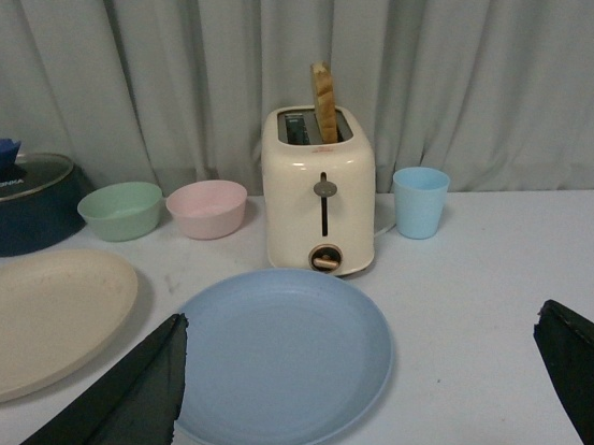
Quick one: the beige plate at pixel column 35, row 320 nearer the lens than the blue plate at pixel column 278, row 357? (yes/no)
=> No.
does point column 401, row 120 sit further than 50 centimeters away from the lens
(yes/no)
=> Yes.
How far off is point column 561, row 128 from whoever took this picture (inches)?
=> ~25.2 inches.
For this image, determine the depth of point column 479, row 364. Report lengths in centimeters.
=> ~40.7 centimeters.
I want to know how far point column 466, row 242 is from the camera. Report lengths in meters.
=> ~0.592 meters.
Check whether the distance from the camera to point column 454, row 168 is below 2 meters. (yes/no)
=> Yes.
